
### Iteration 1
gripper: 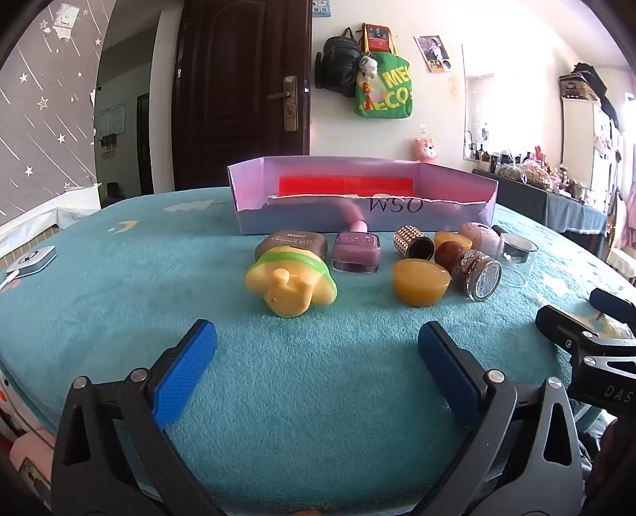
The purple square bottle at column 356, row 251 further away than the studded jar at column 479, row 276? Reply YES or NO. YES
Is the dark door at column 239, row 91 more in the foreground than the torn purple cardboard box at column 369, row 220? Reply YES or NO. NO
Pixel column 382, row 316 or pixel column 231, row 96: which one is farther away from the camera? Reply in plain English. Farther: pixel column 231, row 96

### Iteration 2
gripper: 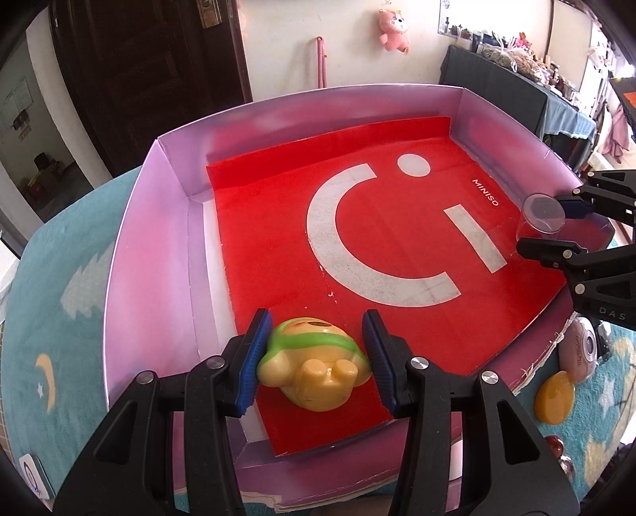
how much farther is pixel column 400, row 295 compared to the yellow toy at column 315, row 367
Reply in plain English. Pixel column 400, row 295 sits 5.9 centimetres further back.
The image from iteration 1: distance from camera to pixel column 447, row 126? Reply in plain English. 122.2 centimetres from the camera.
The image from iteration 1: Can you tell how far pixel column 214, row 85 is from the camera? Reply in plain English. Pixel column 214, row 85 sits about 94.8 centimetres away.

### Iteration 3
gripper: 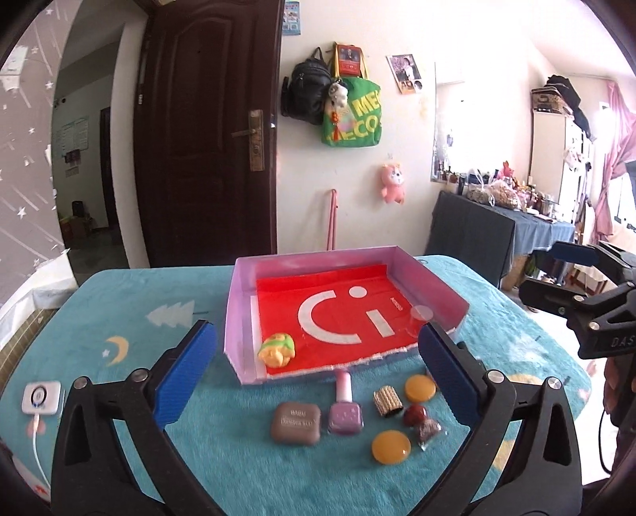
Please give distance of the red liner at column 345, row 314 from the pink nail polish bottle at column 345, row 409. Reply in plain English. Straight line: 19.5 centimetres.
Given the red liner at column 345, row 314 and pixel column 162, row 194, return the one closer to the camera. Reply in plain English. That would be the red liner at column 345, row 314.
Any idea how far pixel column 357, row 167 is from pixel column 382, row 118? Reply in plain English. Close to 33.9 centimetres.
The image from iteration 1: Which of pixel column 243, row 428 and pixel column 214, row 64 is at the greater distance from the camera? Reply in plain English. Pixel column 214, row 64 is the farther one.
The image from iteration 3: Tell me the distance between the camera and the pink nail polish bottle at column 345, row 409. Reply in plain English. It's 20.9 centimetres away.

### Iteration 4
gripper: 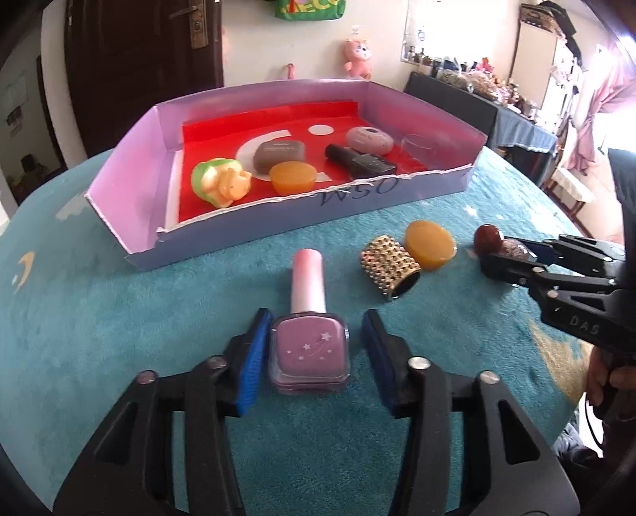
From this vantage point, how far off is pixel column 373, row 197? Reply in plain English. Pixel column 373, row 197 sits about 16.4 centimetres away.
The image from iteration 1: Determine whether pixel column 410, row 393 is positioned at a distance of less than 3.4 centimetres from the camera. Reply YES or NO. NO
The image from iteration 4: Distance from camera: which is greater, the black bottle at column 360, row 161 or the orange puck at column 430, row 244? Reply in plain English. That would be the black bottle.
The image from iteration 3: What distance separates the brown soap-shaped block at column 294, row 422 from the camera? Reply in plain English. Approximately 20.6 centimetres.
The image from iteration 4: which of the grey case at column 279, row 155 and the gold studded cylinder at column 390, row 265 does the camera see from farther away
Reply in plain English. the grey case
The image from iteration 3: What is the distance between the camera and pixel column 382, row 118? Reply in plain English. Pixel column 382, row 118 sits about 123.2 centimetres away.
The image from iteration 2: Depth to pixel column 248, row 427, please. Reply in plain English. It's roughly 10.6 centimetres from the lens.
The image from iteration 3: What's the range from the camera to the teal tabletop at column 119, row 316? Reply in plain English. Around 33.8 centimetres.
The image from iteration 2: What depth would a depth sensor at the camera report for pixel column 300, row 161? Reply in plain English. Pixel column 300, row 161 sits about 21.1 centimetres away.
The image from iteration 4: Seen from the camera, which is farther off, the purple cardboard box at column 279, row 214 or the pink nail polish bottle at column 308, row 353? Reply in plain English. Looks like the purple cardboard box.
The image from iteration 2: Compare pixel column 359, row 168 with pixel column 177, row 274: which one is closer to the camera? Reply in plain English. Should be pixel column 177, row 274.
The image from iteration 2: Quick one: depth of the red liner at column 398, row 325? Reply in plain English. Somewhere near 12.9 centimetres.
